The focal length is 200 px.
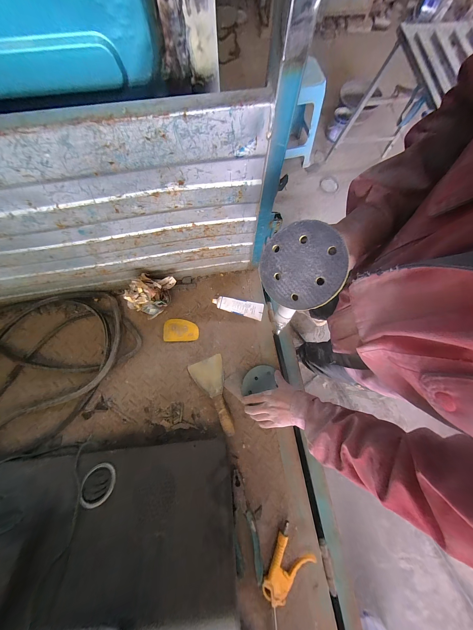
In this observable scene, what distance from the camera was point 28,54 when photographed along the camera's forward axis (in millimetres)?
228

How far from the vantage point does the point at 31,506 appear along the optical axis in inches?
15.93

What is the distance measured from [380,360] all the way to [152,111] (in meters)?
0.428

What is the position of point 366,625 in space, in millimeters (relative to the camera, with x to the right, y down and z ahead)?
(600, 1440, 933)

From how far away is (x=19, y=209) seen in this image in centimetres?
32.0

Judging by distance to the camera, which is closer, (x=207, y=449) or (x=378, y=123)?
(x=207, y=449)

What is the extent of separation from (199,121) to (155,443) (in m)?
0.647

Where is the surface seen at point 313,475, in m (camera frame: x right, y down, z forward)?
(0.205, 0.427, 0.535)

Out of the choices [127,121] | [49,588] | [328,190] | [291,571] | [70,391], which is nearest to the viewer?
[127,121]

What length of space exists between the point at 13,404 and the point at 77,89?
0.721 metres

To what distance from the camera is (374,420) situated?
13.74 inches

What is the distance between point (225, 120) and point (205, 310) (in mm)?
433

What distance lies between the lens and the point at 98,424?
531 mm

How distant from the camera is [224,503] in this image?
405mm

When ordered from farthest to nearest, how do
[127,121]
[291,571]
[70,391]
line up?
1. [70,391]
2. [291,571]
3. [127,121]

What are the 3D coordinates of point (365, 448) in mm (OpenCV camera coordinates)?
(199, 206, 312)

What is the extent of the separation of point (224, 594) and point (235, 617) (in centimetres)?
3.8

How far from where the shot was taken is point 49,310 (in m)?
0.607

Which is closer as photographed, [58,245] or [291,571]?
[58,245]

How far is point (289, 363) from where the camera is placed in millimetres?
603

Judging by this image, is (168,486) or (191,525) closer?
(191,525)

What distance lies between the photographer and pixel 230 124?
25.9cm

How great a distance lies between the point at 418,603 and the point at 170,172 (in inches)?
85.60
